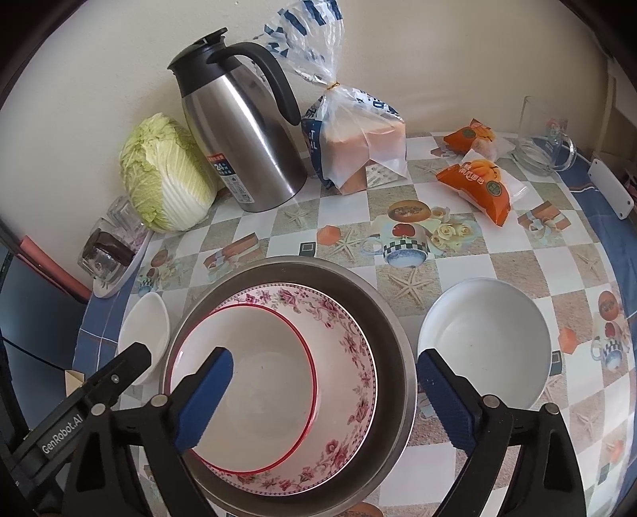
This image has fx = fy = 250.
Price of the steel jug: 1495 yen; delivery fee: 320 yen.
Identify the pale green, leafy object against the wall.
It is a head of napa cabbage.
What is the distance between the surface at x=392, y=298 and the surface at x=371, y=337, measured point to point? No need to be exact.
approx. 0.08m
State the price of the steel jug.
1495 yen
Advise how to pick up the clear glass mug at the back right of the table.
Grip it gently by its handle and keep it upright, since glass can break.
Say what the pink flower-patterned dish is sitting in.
A large metal basin
